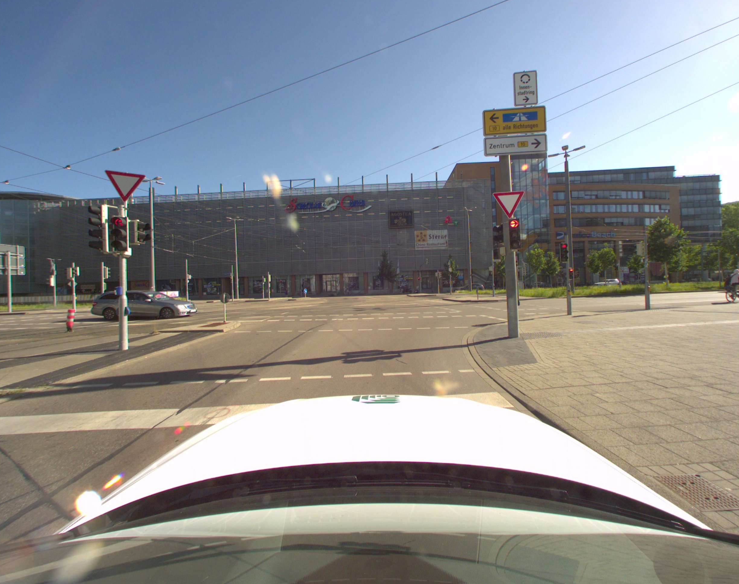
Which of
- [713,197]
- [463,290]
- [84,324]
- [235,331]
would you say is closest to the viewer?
[235,331]

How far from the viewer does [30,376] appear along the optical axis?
505cm

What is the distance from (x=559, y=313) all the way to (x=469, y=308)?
456cm

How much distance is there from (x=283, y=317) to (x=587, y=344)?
11.8 m

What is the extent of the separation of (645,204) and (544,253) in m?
48.6

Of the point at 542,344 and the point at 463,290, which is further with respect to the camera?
the point at 463,290

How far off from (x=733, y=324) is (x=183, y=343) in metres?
15.1

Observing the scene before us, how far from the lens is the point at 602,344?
6.39m

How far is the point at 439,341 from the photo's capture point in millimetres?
8009

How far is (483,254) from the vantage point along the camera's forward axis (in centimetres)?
6317

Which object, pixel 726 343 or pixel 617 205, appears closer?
pixel 726 343

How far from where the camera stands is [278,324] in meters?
11.5

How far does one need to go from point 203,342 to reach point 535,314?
13.4 meters

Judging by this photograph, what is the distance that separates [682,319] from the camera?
932cm

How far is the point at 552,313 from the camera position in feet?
43.9

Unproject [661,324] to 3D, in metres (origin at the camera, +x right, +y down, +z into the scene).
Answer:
(8.63, 0.94, 8.57)

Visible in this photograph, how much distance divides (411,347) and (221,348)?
183 inches

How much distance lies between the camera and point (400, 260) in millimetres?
62251

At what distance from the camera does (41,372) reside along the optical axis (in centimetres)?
532

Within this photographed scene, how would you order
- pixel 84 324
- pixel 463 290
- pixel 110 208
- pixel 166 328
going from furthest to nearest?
pixel 463 290
pixel 84 324
pixel 166 328
pixel 110 208

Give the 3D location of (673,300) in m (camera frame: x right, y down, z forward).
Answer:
(18.94, 0.49, 17.99)

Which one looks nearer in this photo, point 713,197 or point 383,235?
point 383,235

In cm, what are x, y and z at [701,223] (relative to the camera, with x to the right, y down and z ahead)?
(8306, -1685, 7174)
